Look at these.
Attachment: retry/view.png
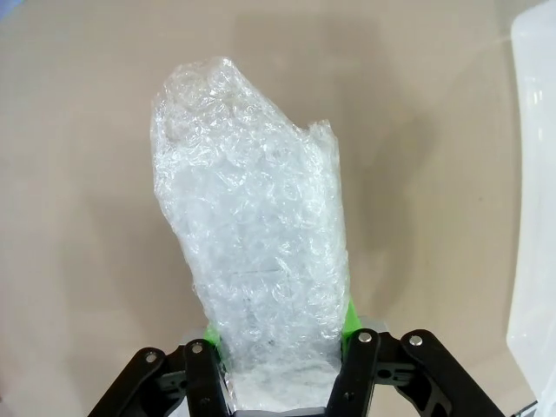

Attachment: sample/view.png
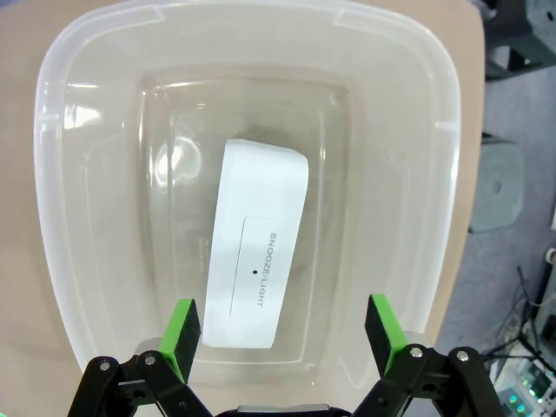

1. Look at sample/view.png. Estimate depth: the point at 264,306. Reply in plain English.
Looking through the camera, the point at 264,306 is about 8.2 in away.
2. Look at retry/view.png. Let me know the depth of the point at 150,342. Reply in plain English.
The depth of the point at 150,342 is 8.4 in.
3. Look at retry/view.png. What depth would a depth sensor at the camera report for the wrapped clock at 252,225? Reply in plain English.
Seen from the camera, the wrapped clock at 252,225 lies at a depth of 4.1 in.
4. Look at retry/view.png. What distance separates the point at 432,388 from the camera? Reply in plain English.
The distance from the camera to the point at 432,388 is 3.1 in.
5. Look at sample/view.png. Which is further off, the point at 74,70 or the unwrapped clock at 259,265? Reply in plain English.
Of the point at 74,70 and the unwrapped clock at 259,265, the one farther from the camera is the unwrapped clock at 259,265.
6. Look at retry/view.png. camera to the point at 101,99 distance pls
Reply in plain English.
The distance between the lens and the point at 101,99 is 6.1 in.
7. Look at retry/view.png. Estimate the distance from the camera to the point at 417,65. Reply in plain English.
The estimated depth of the point at 417,65 from the camera is 6.2 in.
